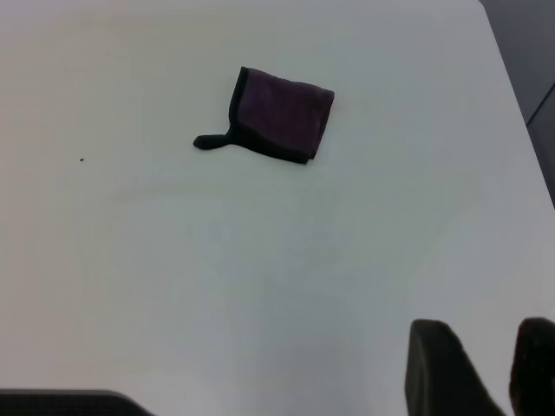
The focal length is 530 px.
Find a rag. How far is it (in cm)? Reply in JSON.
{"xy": [283, 114], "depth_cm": 60.8}
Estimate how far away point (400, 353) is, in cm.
49.5
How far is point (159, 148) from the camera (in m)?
0.597
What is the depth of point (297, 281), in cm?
52.5
